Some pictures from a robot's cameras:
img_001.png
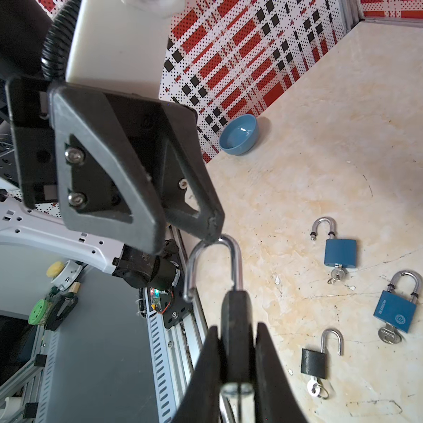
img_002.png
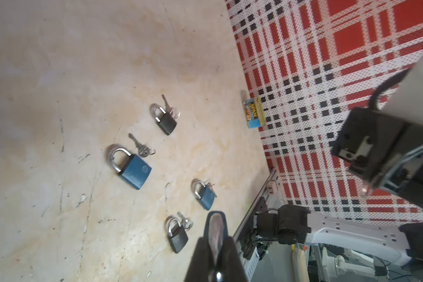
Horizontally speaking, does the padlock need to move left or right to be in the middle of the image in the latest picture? right
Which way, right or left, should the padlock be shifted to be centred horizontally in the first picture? left
